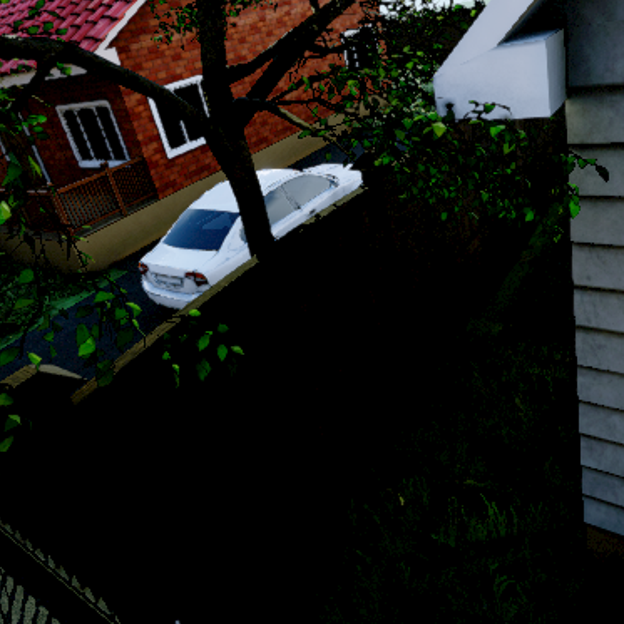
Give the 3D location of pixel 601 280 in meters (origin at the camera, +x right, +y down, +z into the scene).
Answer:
(1.43, -0.17, 2.54)

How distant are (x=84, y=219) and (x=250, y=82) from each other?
16.9 ft

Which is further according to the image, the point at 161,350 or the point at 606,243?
the point at 161,350

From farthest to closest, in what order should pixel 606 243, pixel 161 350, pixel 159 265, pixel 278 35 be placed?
pixel 278 35
pixel 159 265
pixel 161 350
pixel 606 243

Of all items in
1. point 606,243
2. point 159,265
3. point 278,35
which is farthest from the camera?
point 278,35

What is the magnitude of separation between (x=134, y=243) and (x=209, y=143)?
7.77 metres

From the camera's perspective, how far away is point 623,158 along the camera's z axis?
2.17 metres

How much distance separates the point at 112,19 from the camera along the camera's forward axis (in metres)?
9.29

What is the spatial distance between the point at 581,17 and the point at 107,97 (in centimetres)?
1023

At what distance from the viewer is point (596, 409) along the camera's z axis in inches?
119

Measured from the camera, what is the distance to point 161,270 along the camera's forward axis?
7416mm

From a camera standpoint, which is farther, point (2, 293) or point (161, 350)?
point (2, 293)

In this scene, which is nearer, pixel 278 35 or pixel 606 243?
pixel 606 243

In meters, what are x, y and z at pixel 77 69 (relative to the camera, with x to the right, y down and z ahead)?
(-4.18, -4.39, 9.30)

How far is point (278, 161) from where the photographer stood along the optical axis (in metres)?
13.5

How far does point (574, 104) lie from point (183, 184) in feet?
33.6

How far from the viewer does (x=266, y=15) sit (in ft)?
40.3

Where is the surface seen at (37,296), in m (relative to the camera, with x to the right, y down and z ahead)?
(-0.79, -0.06, 1.63)

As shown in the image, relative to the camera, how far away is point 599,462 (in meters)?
3.20

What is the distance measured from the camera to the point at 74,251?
32.7 ft

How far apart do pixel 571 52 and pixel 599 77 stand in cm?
16

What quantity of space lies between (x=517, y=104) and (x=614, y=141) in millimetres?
491

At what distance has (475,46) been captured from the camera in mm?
1998
